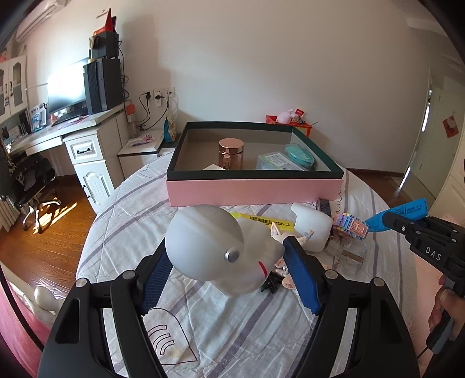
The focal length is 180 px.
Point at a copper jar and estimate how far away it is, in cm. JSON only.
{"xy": [231, 147], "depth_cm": 30.3}
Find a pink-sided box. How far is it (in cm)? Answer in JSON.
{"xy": [191, 185], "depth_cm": 24.2}
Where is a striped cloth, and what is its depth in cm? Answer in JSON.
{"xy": [202, 332], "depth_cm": 12.4}
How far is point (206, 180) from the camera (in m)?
0.240
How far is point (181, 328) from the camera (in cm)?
12.5
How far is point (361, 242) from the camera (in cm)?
20.0
